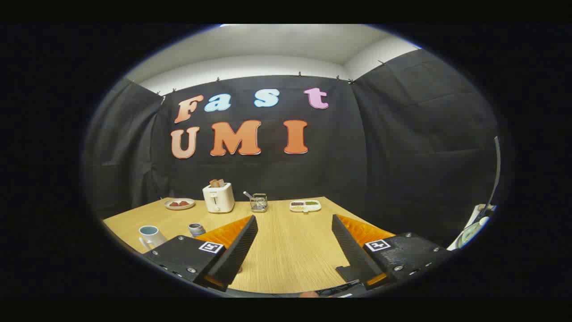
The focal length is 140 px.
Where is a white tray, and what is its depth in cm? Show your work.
Pixel: (305, 205)
Edges: (289, 206), (321, 206)
Size in the image = 321 − 289 = 32 px
Physical size ≈ 17.8 cm
Distance = focal length × physical size / size in the image = 140 × 17.8 / 32 = 77.9 cm
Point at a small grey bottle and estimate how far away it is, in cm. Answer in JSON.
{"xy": [196, 229], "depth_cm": 17.3}
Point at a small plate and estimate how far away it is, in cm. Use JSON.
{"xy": [179, 204], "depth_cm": 72.8}
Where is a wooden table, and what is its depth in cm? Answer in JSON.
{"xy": [286, 250], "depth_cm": 36.2}
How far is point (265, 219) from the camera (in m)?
0.63
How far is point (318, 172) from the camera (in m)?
1.01
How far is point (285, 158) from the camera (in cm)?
99.0
